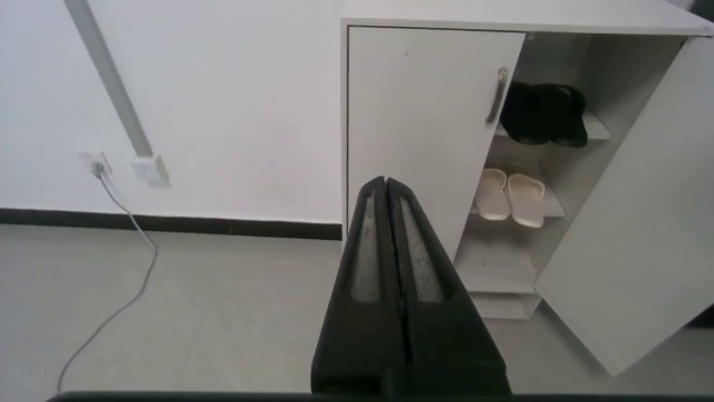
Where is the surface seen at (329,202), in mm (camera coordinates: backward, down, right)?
(-1210, -12, -81)

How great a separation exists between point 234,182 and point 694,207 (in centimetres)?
110.9

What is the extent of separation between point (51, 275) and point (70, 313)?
189 millimetres

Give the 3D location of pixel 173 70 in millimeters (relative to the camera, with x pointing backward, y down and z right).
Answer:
(-919, -344, -459)

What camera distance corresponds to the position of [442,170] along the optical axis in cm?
72.2

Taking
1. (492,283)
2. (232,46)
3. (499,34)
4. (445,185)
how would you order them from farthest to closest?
(492,283), (232,46), (445,185), (499,34)

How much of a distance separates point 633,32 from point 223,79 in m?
0.851

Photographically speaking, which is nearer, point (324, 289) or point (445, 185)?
point (445, 185)

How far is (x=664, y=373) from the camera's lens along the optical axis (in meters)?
1.006

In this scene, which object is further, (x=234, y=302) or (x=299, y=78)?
(x=234, y=302)

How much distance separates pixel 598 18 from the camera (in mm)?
546

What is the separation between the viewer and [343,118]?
641 mm

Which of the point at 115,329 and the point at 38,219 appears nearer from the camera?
the point at 115,329

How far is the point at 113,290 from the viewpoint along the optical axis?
1151mm

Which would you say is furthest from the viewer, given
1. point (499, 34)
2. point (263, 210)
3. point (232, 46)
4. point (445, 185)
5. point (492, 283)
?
point (263, 210)

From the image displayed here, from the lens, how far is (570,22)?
0.528 metres

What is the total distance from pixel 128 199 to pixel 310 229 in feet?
2.049

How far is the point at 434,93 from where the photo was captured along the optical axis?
1.997ft

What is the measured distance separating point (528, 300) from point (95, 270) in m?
1.386

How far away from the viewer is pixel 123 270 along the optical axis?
1.205m

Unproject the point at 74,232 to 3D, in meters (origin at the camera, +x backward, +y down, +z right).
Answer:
(-1.315, 0.096, -1.020)

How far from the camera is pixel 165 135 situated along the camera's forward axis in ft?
3.443

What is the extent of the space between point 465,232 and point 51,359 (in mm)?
1248
